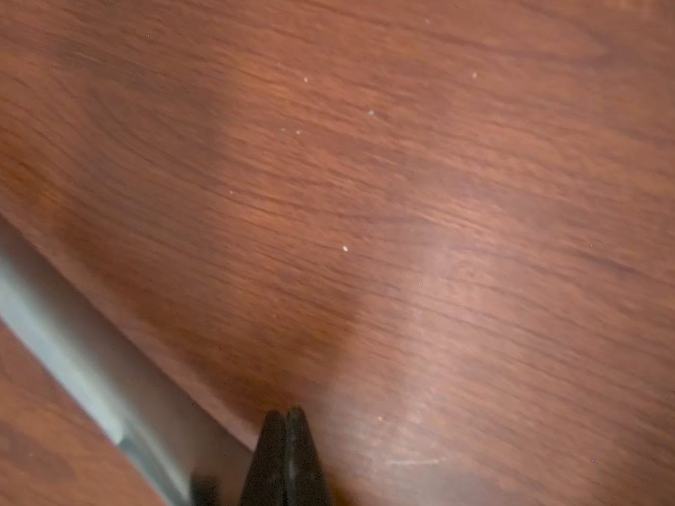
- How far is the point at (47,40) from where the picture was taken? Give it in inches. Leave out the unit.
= 3.6
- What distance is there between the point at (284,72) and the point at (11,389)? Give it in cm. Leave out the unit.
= 13.6
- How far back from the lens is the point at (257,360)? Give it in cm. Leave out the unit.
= 10.7
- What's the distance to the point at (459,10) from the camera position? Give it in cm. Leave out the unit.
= 9.5
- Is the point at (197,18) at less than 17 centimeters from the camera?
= Yes.
